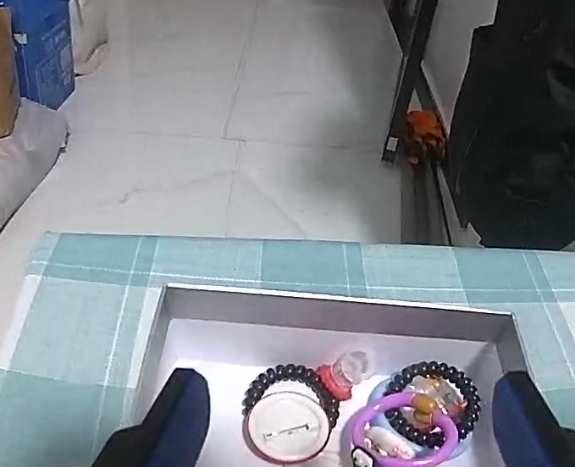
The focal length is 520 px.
Operator: What is the depth value of the point at (257, 17)? Round it.
Robot: 1.90 meters
Operator: how far is it the grey box at (340, 302) to the point at (234, 419)
Round it.
Robot: 0.08 meters
Operator: the point at (13, 94) further from lens than the point at (147, 24)
Yes or no?
Robot: no
Operator: Let me know the depth of the round white compact. Round it.
Robot: 0.25 meters
